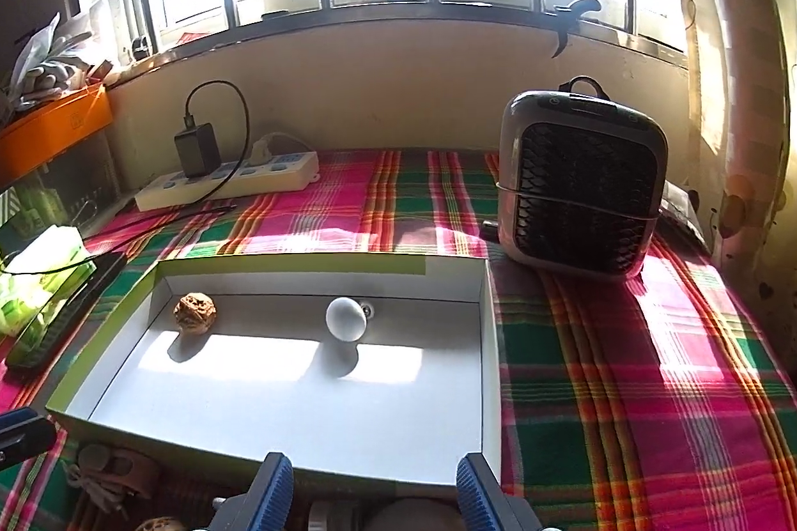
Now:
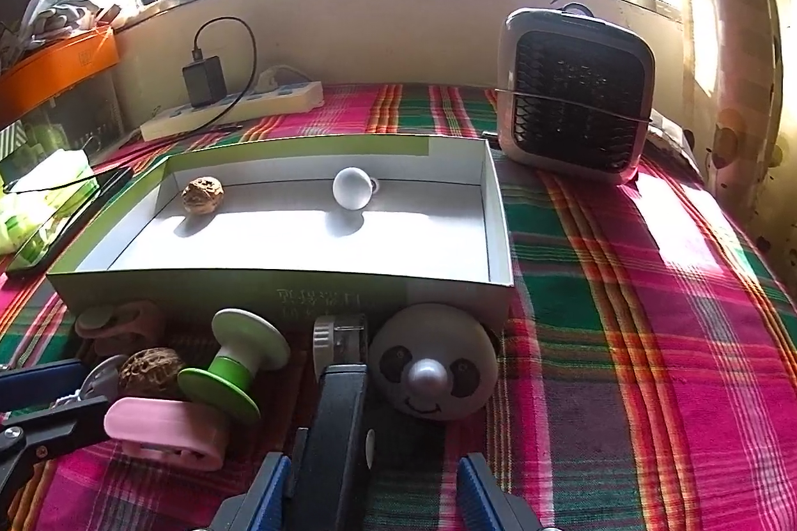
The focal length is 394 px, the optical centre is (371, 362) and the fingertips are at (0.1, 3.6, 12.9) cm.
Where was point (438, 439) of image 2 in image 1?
out of view
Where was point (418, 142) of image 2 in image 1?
[415, 260]
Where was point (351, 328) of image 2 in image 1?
[343, 517]
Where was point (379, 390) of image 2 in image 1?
out of view
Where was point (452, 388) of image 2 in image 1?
out of view
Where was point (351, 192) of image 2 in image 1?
[345, 325]
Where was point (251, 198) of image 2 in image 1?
[245, 315]
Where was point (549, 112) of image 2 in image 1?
[553, 214]
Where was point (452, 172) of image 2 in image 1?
[450, 292]
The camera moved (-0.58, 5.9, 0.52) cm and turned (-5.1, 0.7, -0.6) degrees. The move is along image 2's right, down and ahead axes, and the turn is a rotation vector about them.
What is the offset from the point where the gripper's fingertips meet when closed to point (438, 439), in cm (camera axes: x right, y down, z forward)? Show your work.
In image 1: out of view, so can't triangulate
Depth by eye: about 13.5 cm
Right of the camera = (x - centre x) * depth / focal length = (438 - 371) * 13.5 / 394 = 2.3 cm
Down from the camera = (y - centre y) * depth / focal length = (439 - 362) * 13.5 / 394 = 2.6 cm
Offset = (right, down, depth) - fingertips = (2.3, 2.6, 13.5) - (0.1, 3.6, 12.9) = (2.2, -1.0, 0.6) cm
Between the fingers? maybe
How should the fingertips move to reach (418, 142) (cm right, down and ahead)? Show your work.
In image 1: (415, 260)
Lens distortion: too large to triangulate
Depth by eye: about 22.1 cm
Right of the camera: about 3.0 cm
Down from the camera: about -14.0 cm
Offset = (right, down, depth) - fingertips = (3.0, -14.0, 22.1) - (0.1, 3.6, 12.9) = (2.9, -17.6, 9.2) cm
Between the fingers? no
